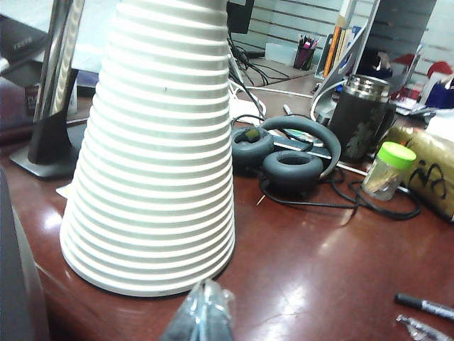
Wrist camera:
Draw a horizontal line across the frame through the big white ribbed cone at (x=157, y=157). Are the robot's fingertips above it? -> No
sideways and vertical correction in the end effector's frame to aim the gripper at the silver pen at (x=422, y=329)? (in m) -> Right 0.178 m / down 0.185 m
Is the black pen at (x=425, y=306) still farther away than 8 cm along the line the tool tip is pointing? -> Yes
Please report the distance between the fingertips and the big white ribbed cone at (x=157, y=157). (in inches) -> 6.1 in
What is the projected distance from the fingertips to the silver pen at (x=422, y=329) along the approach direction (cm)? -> 12.2 cm
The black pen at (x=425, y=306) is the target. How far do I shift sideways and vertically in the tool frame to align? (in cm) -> Right 19.2 cm / down 18.2 cm
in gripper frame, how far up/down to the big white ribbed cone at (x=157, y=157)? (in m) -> Down 0.026 m
